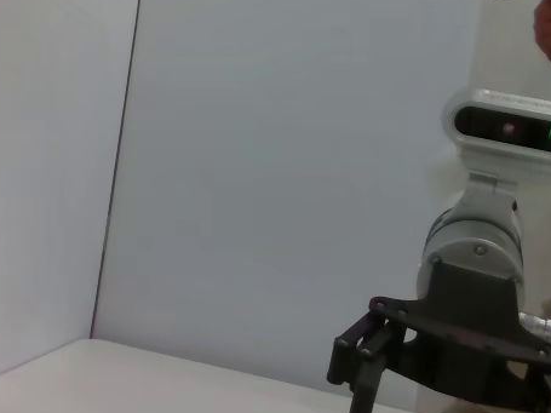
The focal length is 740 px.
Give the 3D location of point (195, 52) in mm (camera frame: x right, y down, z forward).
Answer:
(-90, -174, 824)

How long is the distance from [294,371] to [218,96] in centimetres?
32.0

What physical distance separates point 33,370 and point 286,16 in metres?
0.451

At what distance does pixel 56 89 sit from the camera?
710 millimetres

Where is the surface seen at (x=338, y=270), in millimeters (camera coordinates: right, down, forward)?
(69, 70, 814)

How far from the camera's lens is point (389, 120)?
789mm

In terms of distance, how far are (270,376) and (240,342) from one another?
5.0 cm

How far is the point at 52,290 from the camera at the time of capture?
74.8 centimetres

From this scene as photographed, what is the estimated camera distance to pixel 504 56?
1404 mm

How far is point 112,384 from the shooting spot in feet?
2.375

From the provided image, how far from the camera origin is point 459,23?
2.523 ft

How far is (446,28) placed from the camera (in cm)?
77.1

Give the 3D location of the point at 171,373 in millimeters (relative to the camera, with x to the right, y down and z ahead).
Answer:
(-110, 177, 787)

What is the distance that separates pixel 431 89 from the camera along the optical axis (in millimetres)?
778

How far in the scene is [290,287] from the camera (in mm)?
827

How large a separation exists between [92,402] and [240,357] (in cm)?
21.2

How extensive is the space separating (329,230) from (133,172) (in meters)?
0.235

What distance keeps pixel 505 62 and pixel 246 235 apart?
798 mm
